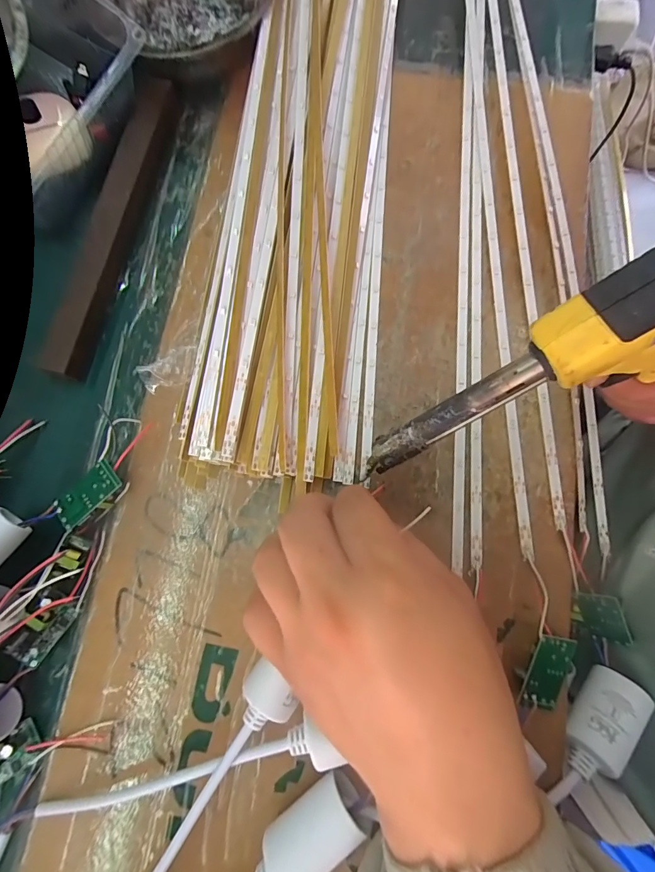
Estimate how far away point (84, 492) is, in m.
0.216
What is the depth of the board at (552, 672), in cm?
19.8
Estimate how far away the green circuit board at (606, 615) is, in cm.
22.0
